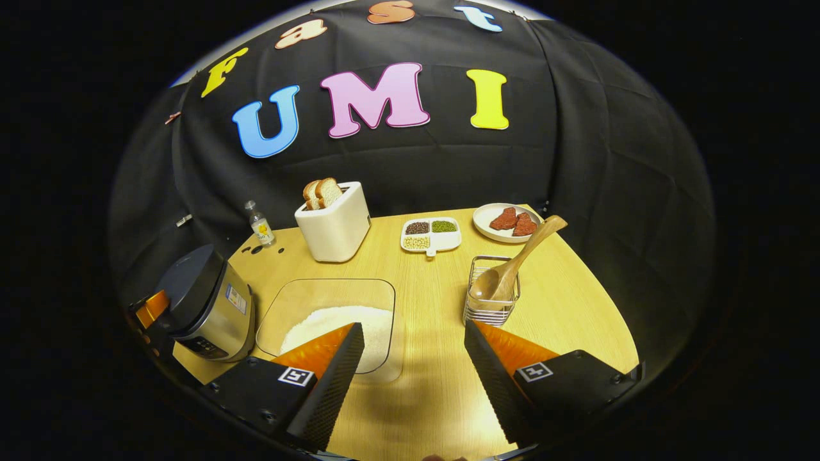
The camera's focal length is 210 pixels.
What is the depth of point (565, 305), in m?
0.288
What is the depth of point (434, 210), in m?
0.808
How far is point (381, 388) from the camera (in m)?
0.223
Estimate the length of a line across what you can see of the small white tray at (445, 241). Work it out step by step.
True size: about 16.6 cm
Opposite edges: (400, 237), (461, 237)
Apparent size = 461 - 400 = 61 px
